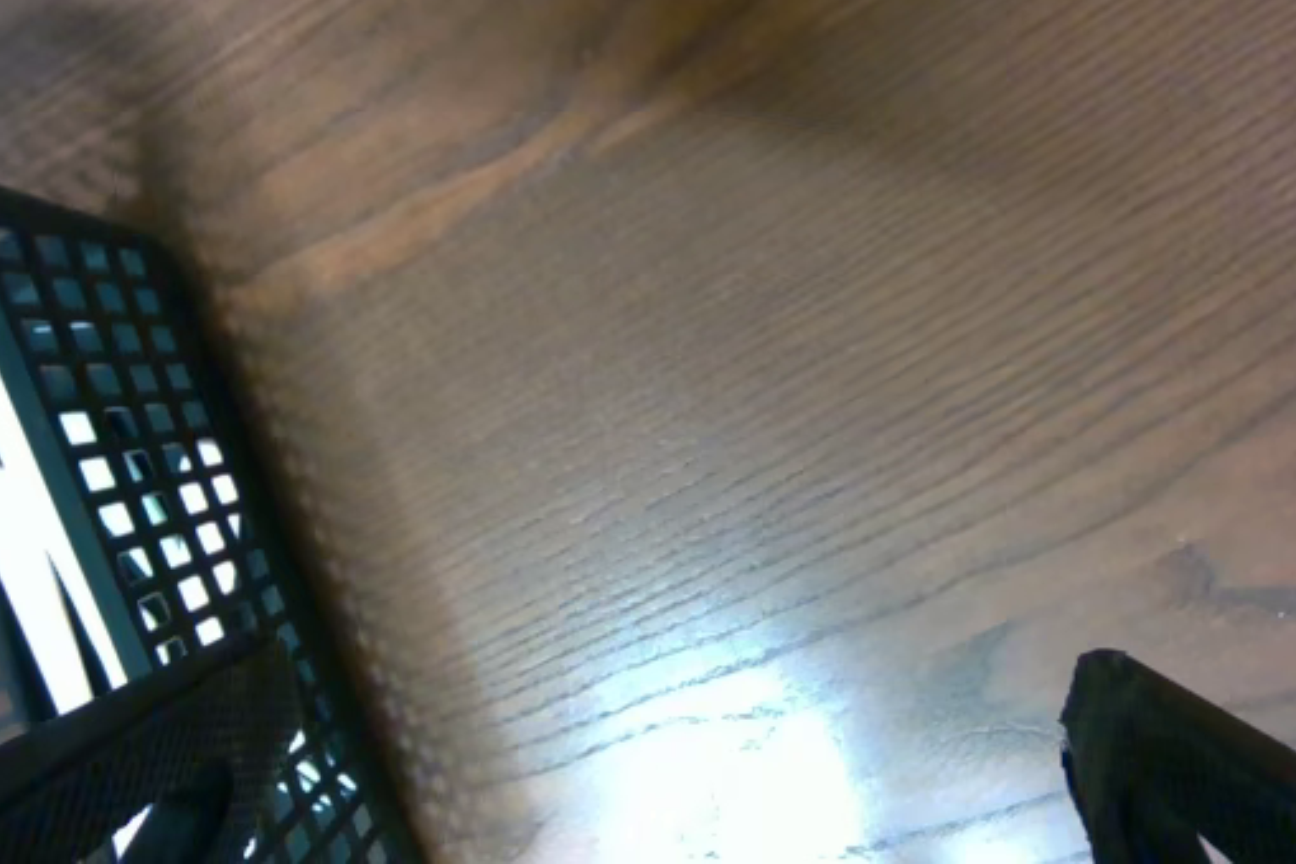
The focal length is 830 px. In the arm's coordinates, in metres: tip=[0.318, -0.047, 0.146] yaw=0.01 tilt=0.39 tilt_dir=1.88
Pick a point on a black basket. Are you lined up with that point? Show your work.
Black basket: pixel (67, 283)
Going straight down, the gripper lands at: (738, 489)
Offset right in the picture ≈ -0.177 m
Offset up in the picture ≈ 0.058 m
Picture right, in the arm's axes = (cos(yaw), sin(yaw)) = (cos(0.01), sin(0.01)) = (1.000, 0.010)
Picture up, in the arm's axes = (-sin(yaw), cos(yaw)) = (-0.010, 1.000)
Move = offset right × picture right + offset up × picture up = -0.177 × (1.000, 0.010) + 0.058 × (-0.010, 1.000) = (-0.178, 0.056) m
Goal = tip + move = (0.318, -0.047) + (-0.178, 0.056) = (0.140, 0.009) m
Distance to move = √((-0.178)² + 0.056²) = 0.187 m
Lined up (within 0.02 m)? 0.187 ≥ 0.02, so no
